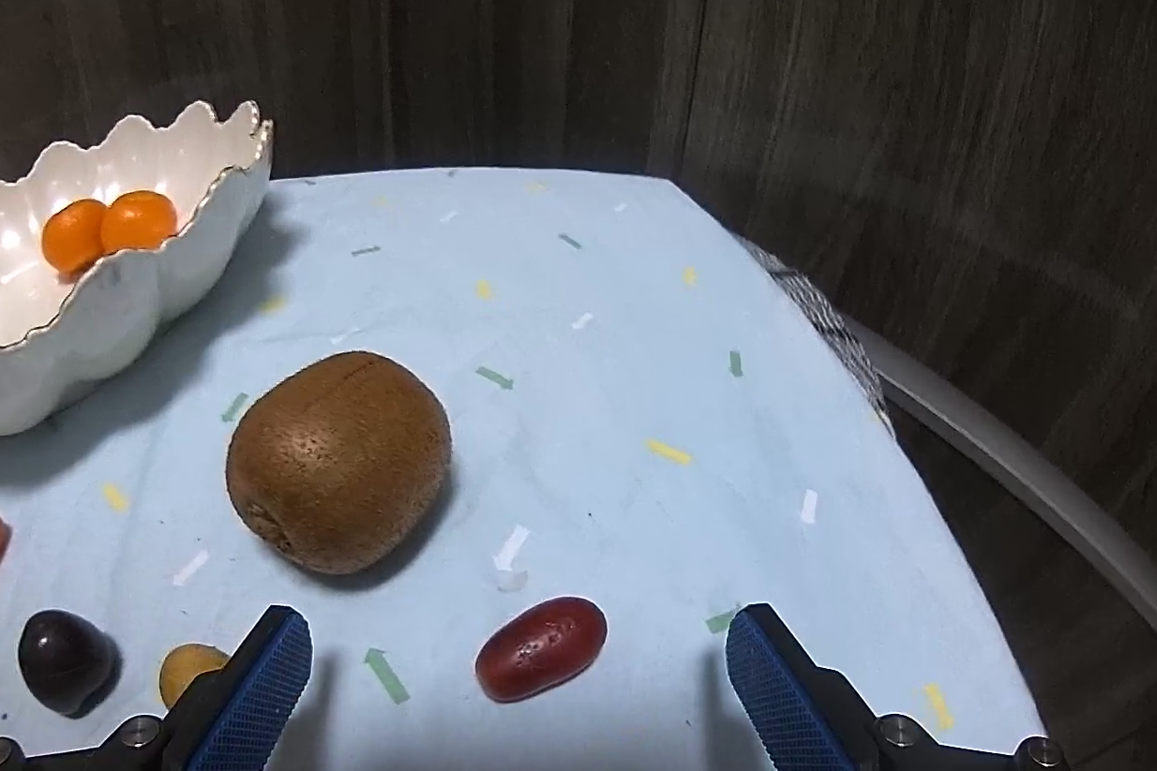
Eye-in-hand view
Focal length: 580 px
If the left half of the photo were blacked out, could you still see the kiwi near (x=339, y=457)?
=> No
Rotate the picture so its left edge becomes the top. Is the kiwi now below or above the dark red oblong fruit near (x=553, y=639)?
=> Above
